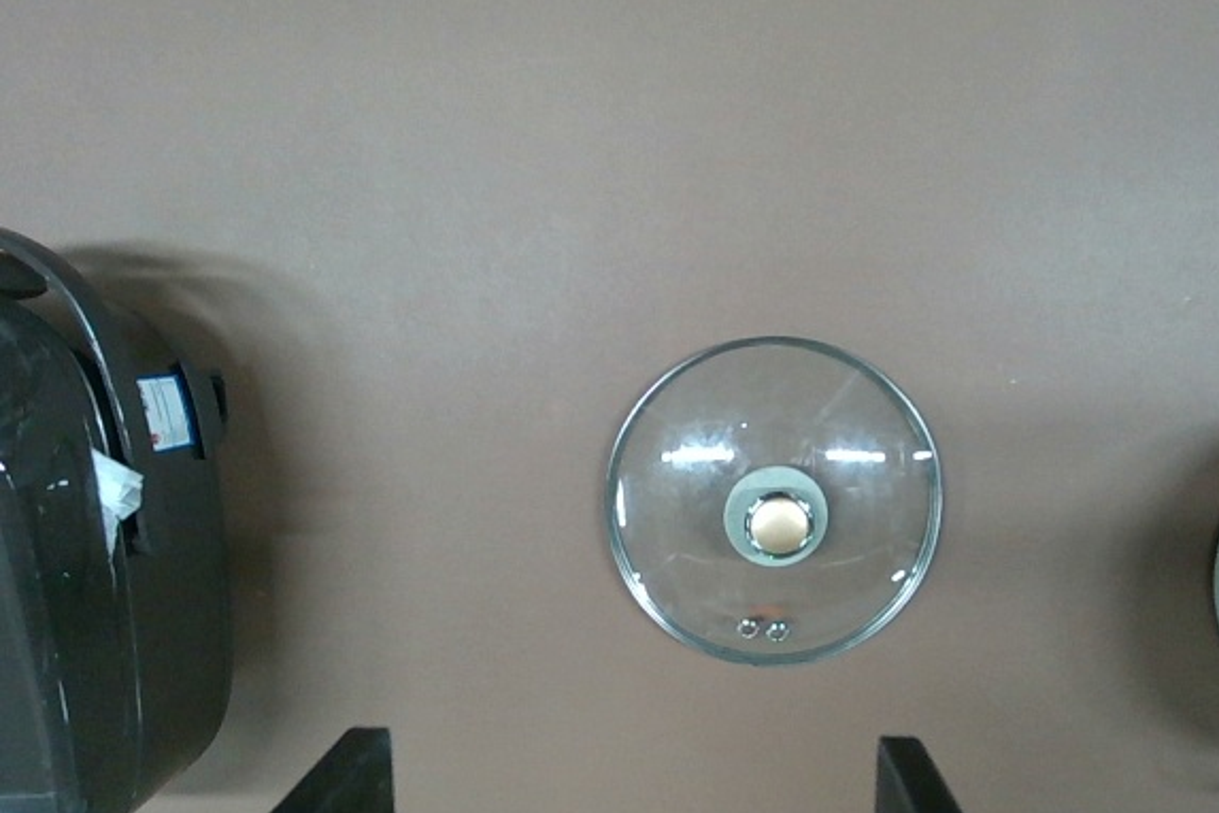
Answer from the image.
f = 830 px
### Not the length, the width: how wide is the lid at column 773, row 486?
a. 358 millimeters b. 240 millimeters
b. 240 millimeters

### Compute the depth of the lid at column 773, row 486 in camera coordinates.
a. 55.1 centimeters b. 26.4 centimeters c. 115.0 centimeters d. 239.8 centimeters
a. 55.1 centimeters

